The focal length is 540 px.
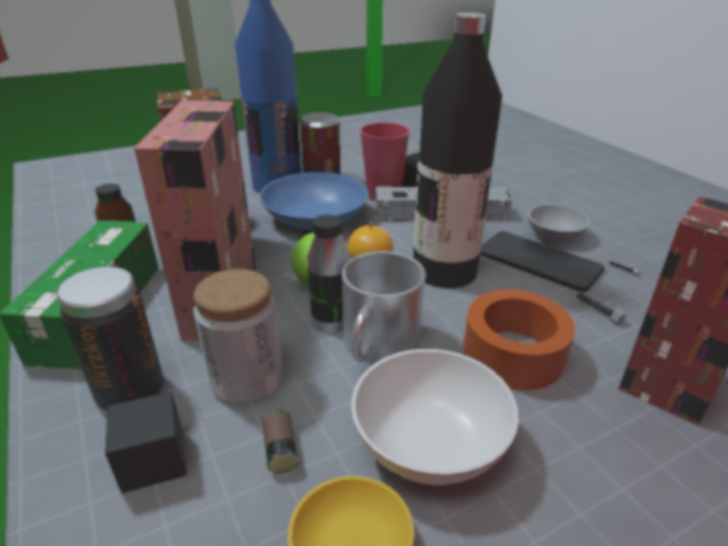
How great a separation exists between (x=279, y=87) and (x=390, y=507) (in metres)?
0.644

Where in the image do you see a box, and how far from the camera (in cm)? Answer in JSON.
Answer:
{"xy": [704, 304], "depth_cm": 44.5}

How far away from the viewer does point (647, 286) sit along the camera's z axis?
0.691 meters

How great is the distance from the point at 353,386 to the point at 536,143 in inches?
32.33

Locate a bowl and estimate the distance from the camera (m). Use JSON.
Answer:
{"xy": [558, 221], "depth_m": 0.824}

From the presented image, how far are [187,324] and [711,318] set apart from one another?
0.505 meters

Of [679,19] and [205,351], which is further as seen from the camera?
[679,19]

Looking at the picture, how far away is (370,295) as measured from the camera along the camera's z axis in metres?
0.520

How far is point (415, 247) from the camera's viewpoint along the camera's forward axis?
0.693m

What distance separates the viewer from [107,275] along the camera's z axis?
0.480 metres

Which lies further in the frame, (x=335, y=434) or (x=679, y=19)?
(x=679, y=19)

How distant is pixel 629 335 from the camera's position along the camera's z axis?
0.606m

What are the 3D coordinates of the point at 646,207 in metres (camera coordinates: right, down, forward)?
(0.474, -0.110, 0.891)

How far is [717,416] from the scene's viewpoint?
504mm

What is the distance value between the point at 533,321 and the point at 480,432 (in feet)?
0.550

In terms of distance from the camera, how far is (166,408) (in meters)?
0.448

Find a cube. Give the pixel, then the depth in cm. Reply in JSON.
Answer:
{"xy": [145, 442], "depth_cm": 41.8}

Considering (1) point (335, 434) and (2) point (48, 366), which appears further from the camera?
(2) point (48, 366)

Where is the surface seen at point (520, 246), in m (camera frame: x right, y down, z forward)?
(0.224, -0.038, 0.762)

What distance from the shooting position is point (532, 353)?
50.9 centimetres
